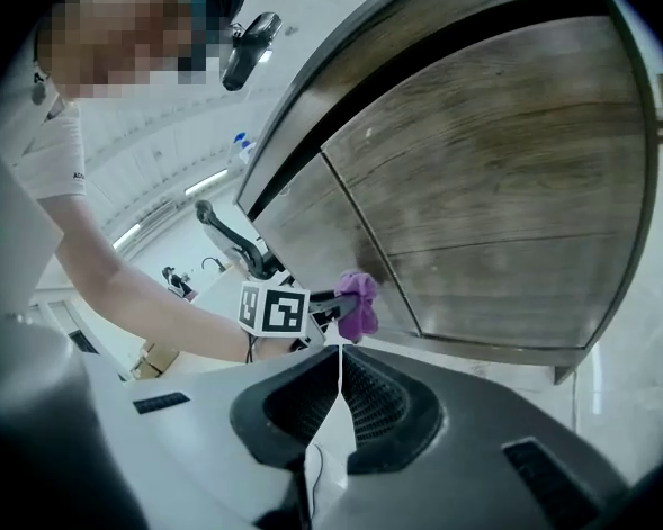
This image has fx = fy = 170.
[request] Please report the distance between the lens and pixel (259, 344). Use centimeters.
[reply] I'd say 20.9 cm.
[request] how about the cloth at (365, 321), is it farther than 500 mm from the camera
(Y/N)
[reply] N
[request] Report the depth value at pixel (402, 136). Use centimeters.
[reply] I'd estimate 14.8 cm.
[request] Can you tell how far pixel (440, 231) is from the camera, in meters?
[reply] About 0.194 m.
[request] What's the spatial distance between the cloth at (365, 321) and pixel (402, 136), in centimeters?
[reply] Straight line: 29.9 cm.
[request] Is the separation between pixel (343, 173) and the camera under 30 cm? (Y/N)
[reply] Y
